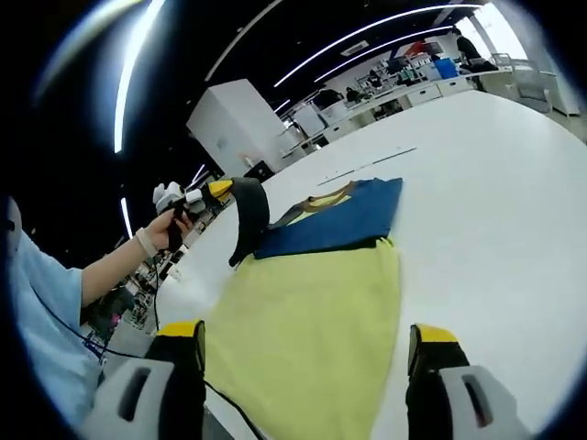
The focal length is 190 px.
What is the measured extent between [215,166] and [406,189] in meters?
3.528

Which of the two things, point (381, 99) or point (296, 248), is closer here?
point (296, 248)

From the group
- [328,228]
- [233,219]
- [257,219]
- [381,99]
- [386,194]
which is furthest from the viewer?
[381,99]

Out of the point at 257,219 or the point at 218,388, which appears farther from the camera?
the point at 257,219

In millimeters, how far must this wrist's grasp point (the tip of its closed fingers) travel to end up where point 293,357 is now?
85

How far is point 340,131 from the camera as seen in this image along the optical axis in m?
2.050

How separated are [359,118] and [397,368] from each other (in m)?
2.915

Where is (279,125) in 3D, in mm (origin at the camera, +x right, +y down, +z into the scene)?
(-431, -1914, 2946)

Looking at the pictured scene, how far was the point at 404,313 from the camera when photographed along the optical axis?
5.59 inches

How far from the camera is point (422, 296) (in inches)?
5.57

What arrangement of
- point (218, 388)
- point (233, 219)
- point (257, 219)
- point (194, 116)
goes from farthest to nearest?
point (194, 116), point (233, 219), point (257, 219), point (218, 388)

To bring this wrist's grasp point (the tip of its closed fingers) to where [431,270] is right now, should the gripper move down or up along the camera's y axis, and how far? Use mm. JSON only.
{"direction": "up", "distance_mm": 22}

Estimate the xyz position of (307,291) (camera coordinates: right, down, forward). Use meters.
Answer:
(0.004, 0.070, 0.239)

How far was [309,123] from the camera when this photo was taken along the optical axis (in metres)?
2.159

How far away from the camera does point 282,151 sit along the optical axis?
264.7 centimetres

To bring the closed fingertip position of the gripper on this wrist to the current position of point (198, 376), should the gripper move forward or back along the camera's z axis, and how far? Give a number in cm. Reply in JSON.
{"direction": "back", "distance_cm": 6.5}

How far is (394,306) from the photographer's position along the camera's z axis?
5.88 inches

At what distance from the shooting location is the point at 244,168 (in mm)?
2858

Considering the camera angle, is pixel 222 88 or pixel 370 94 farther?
pixel 370 94

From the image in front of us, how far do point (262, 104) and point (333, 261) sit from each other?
3.524 metres

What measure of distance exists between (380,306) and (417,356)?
92mm

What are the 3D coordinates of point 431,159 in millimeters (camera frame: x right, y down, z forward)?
(238, -141, 285)

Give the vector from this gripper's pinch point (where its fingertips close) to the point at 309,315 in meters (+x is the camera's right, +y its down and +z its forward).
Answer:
(-0.005, 0.035, 0.078)

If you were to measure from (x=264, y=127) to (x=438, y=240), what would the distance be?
3160 millimetres

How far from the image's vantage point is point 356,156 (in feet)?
1.820

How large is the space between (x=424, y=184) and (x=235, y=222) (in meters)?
0.857

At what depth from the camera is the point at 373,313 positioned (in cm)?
15.9
